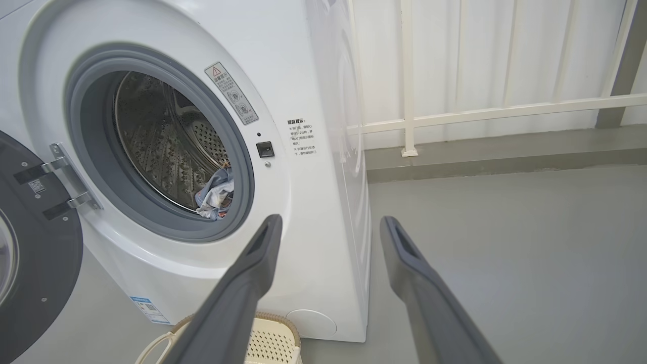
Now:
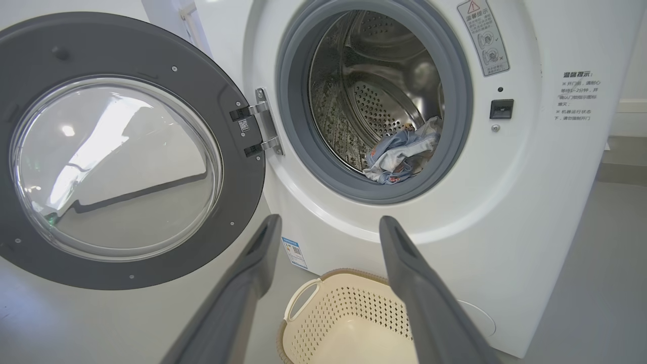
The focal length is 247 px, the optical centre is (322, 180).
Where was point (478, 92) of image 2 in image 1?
[245, 137]
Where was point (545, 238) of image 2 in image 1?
[328, 244]
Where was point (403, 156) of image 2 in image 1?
[226, 192]
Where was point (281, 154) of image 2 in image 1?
[99, 209]
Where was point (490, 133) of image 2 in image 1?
[266, 169]
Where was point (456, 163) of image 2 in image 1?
[254, 195]
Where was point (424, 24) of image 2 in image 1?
[185, 84]
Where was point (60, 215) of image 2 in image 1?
out of view
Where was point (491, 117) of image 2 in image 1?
[261, 156]
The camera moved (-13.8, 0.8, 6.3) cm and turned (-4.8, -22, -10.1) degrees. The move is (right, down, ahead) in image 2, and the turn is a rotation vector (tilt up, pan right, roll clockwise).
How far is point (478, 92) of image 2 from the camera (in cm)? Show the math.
Match in image 1: (245, 137)
Lens distortion: small
Corrected for the turn = (245, 137) rotated by (4.8, 22, 10.1) degrees = (352, 113)
Disparity in x = 352 − 478 = -126 px
Pixels from centre = 352 − 322 = 30 px
Depth = (focal length × move right − pixels from centre × move ahead) ÷ disparity = (247 × (-13.8) − 30 × 6.3) ÷ (-126) = (-3408.6 − 189) ÷ (-126) = -3597.6 ÷ (-126) = 28.6 cm
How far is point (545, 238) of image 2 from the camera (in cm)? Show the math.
Match in image 1: (328, 244)
Lens distortion: too large to triangulate
Depth by eye ≈ 29.4 cm
